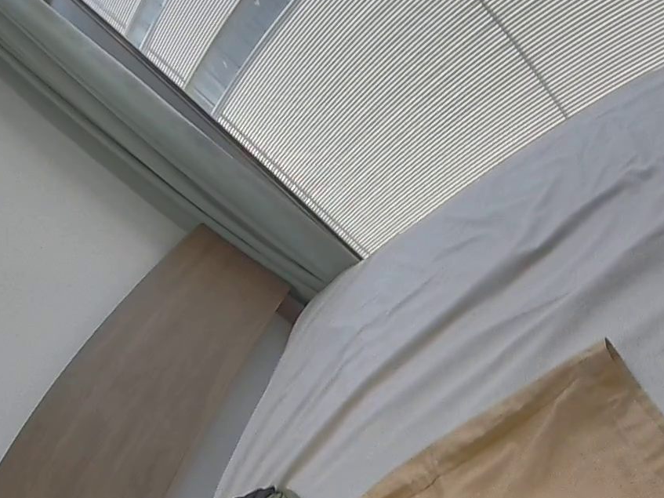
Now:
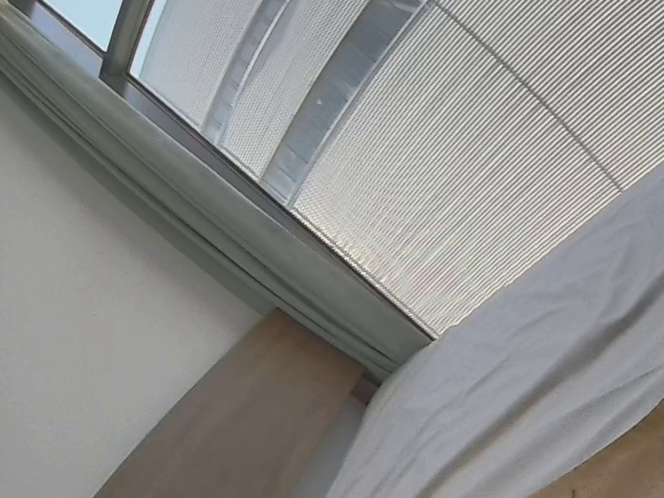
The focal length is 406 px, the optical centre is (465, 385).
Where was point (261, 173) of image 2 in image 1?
[188, 78]
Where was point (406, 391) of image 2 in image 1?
[332, 310]
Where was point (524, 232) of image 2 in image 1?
[458, 156]
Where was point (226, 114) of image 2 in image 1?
[155, 15]
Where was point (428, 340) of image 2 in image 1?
[356, 259]
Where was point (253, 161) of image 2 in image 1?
[181, 66]
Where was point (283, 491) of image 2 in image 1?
[210, 410]
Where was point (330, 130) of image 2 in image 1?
[265, 40]
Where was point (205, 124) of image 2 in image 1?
[131, 26]
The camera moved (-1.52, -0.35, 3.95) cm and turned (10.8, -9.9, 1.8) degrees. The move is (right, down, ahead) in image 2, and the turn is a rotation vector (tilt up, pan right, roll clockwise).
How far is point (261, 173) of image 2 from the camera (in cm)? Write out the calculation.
Same point in image 1: (188, 78)
Lens distortion: too large to triangulate
Depth by eye: about 120.5 cm
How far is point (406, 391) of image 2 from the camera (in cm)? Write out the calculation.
Same point in image 1: (332, 310)
Lens distortion: small
Without the rotation = (332, 310) rotated by (-10.8, 9.9, -1.8) degrees = (407, 392)
Shift in x = 407 - 406 = 1 px, too small to triangulate
Depth by eye: about 113.7 cm
